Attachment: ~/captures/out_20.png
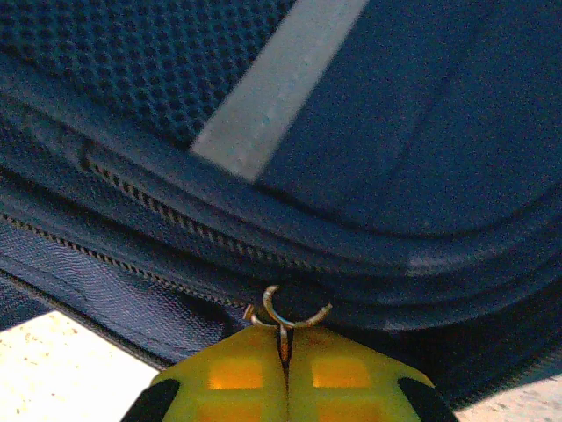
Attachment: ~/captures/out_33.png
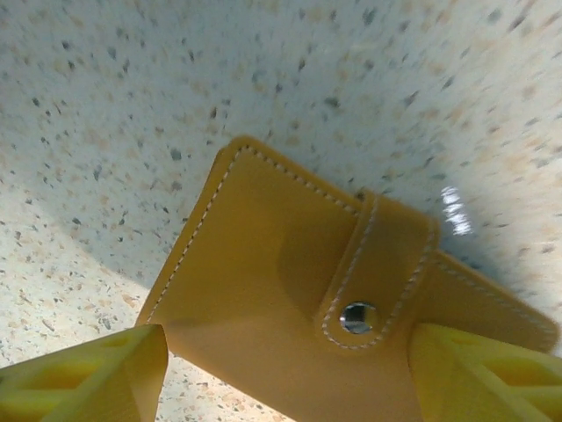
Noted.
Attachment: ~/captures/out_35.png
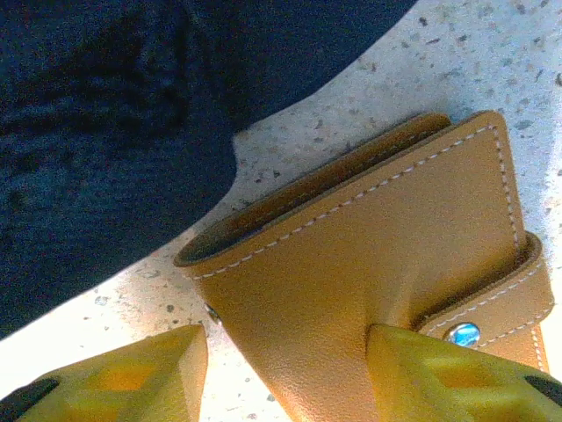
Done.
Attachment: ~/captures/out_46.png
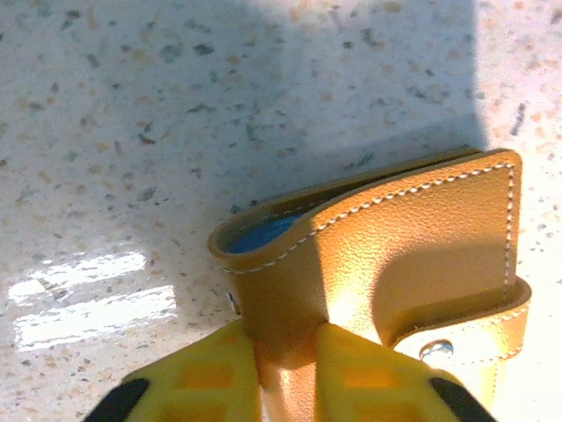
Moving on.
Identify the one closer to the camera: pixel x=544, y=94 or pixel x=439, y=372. pixel x=439, y=372
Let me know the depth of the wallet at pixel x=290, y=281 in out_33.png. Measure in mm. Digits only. 93
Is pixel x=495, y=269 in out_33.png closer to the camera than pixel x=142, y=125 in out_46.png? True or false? false
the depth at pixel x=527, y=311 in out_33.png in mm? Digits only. 92
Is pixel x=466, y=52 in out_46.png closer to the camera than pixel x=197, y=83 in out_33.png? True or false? true
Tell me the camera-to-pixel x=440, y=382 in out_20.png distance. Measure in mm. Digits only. 97
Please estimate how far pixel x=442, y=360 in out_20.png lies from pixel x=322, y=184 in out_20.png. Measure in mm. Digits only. 64
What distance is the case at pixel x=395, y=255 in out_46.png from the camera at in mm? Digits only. 85
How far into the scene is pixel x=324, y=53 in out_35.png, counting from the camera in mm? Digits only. 73
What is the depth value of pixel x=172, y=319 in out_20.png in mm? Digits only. 107
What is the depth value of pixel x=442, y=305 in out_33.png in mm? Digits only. 91
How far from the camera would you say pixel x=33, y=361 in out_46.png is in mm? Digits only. 93
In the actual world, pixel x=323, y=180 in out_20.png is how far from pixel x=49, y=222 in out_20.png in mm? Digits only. 62
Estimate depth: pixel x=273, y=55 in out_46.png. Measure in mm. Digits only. 72
